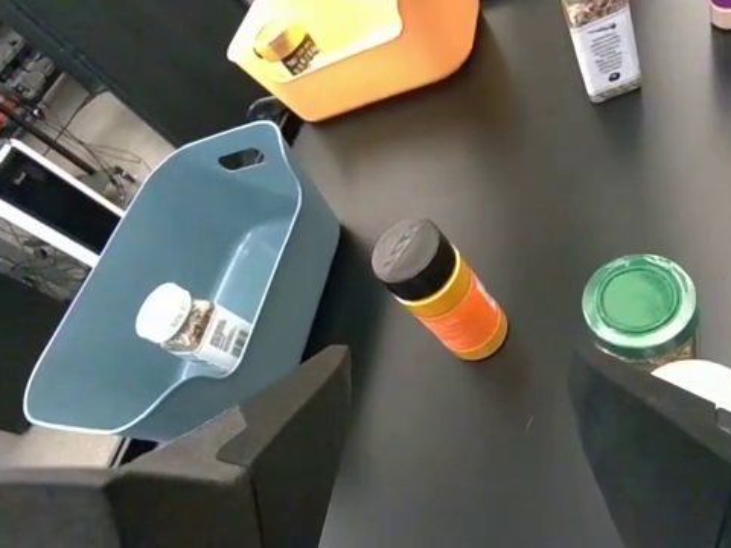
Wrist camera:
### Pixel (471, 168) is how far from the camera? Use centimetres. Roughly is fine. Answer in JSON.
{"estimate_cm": 45}

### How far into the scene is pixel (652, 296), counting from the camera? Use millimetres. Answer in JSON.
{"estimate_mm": 190}

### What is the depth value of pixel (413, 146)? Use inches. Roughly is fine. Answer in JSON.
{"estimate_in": 20}

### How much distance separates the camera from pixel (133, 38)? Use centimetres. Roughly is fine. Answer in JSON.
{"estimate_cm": 160}

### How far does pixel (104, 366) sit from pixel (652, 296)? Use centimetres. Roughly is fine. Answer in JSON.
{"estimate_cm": 45}

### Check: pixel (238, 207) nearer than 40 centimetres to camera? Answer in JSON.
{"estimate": false}

